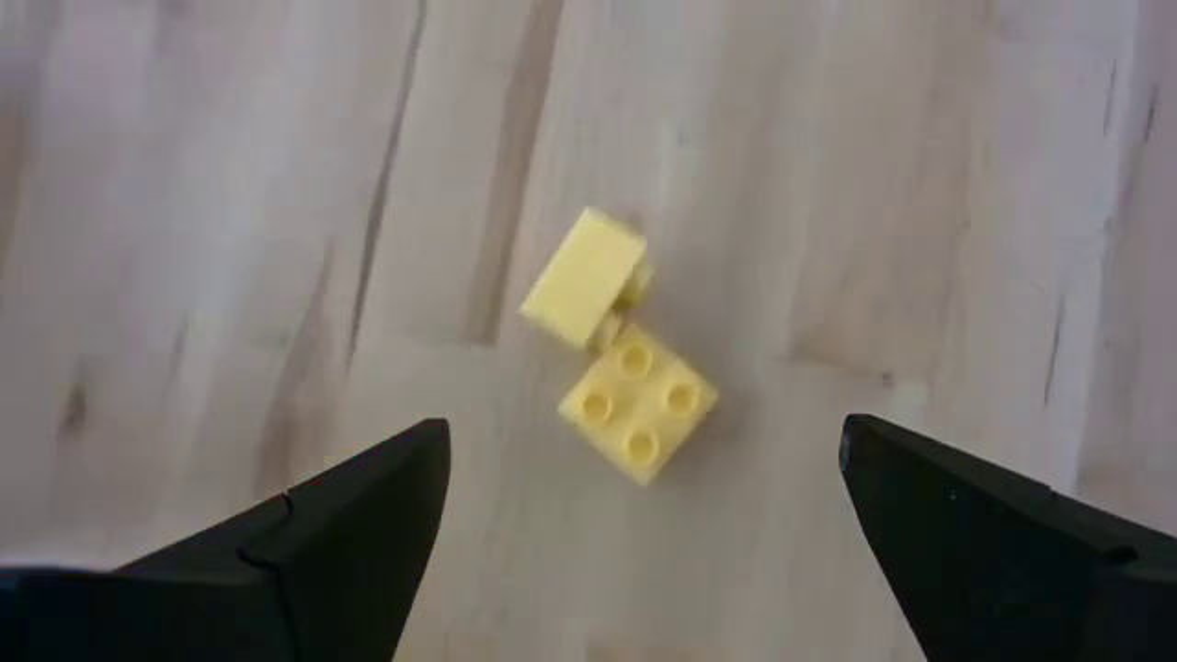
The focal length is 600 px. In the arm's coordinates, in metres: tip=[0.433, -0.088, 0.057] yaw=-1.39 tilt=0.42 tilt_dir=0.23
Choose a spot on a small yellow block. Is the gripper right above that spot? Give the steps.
Small yellow block: at (639, 401)
Where the gripper would land: (636, 421)
Error right in the picture ≈ 0.001 m
Error up in the picture ≈ 0.006 m
Picture right, in the arm's axes = (cos(yaw), sin(yaw)) = (cos(-1.39), sin(-1.39)) = (0.180, -0.984)
Picture up, in the arm's axes = (-sin(yaw), cos(yaw)) = (0.984, 0.180)
Move = error right × picture right + error up × picture up = 0.001 × (0.180, -0.984) + 0.006 × (0.984, 0.180) = (0.006, 0.000) m
Target = tip + move = (0.433, -0.088) + (0.006, 0.000) = (0.439, -0.088) m
Distance to move = √(0.006² + 0.000²) = 0.006 m
Lined up (within 0.02 m)? 0.006 < 0.02, so yes
